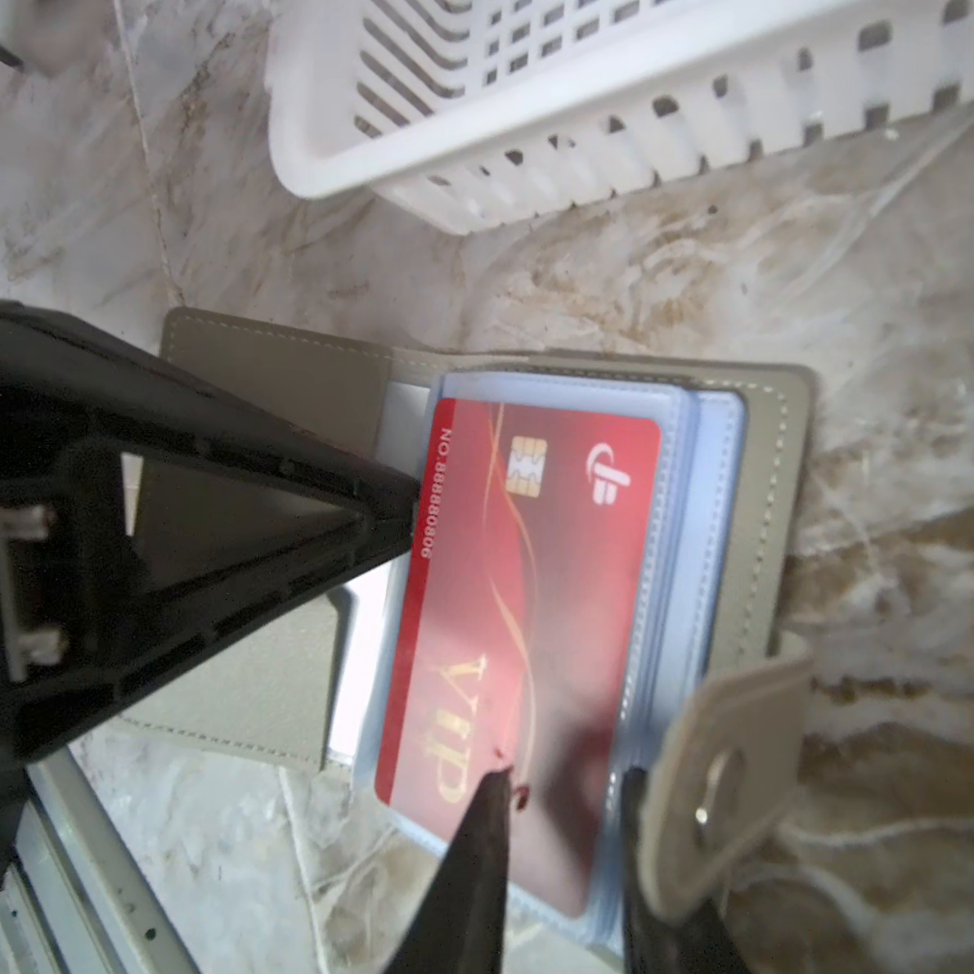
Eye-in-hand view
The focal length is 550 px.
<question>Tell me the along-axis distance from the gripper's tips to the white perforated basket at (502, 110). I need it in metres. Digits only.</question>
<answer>0.038</answer>
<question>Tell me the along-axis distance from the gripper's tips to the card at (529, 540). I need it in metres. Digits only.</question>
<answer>0.032</answer>
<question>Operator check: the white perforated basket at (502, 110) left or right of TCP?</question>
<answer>left</answer>
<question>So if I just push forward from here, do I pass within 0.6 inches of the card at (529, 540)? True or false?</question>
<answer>false</answer>
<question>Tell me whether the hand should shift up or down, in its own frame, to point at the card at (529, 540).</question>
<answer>up</answer>
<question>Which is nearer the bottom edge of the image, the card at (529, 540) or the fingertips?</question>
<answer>the fingertips</answer>
